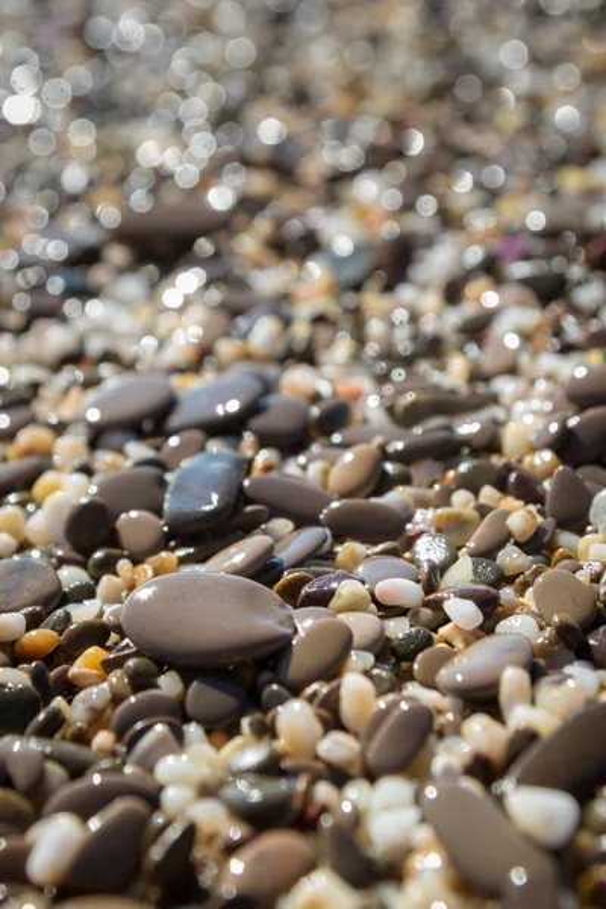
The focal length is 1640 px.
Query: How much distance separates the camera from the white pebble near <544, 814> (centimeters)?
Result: 24.2
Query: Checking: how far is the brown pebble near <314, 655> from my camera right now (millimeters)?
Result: 271
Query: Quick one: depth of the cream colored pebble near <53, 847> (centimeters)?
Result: 24.4
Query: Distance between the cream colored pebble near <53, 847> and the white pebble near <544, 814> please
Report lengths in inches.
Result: 2.9
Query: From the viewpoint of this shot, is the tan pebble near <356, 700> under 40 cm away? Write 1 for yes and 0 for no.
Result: 1
